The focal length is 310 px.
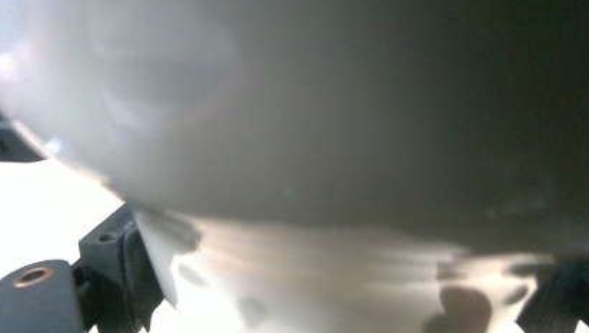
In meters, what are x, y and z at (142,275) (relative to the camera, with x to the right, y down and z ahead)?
(-0.036, 0.026, 0.074)

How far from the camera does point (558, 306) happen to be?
0.223ft

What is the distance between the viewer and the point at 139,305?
0.240ft

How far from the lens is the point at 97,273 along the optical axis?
69 millimetres

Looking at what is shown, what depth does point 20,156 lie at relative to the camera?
0.167 metres

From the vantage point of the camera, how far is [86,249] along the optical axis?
67mm

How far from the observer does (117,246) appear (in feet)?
0.219

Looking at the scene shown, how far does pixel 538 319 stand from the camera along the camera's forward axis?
0.070 metres

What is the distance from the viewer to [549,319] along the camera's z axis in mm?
69

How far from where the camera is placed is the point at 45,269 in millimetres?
66

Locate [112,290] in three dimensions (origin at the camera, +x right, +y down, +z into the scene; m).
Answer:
(-0.041, 0.028, 0.069)

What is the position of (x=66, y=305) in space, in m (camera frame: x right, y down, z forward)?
(-0.043, 0.026, 0.058)
